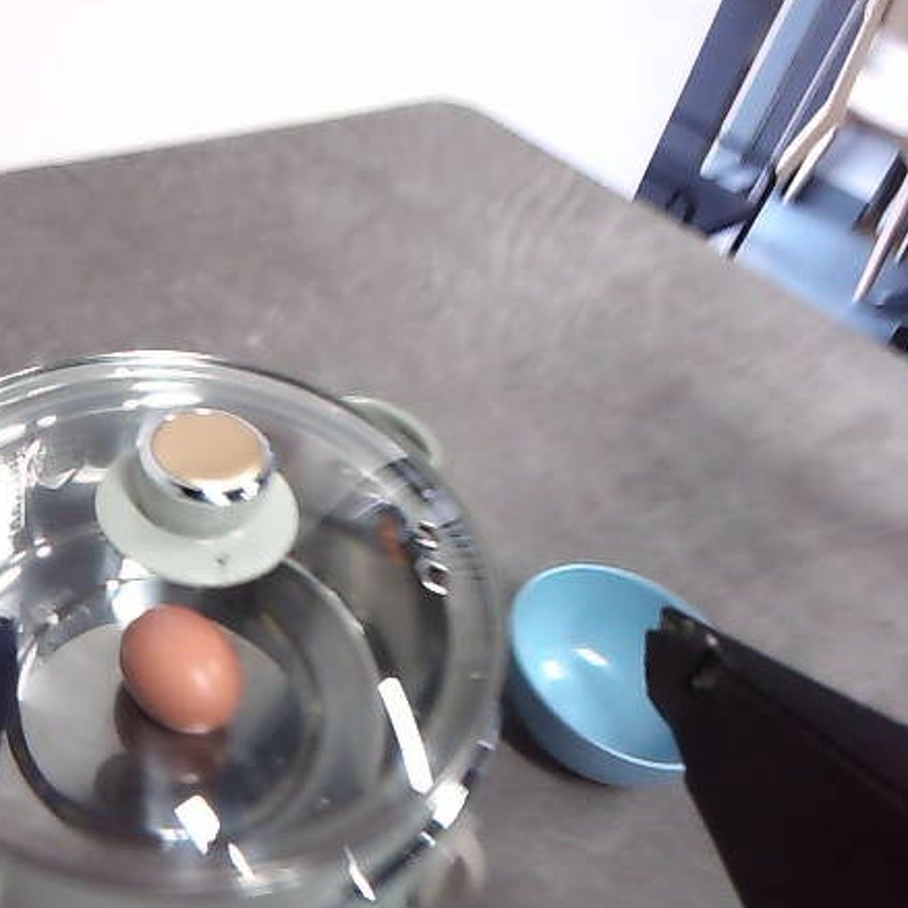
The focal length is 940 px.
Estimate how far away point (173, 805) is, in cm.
39.6
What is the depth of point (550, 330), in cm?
78.5
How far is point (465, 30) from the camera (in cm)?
109.4
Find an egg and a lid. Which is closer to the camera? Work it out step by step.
Egg: pixel (181, 664), depth ≈ 38.7 cm
Lid: pixel (204, 496), depth ≈ 31.6 cm
Comparison: 31.6 < 38.7
Answer: lid
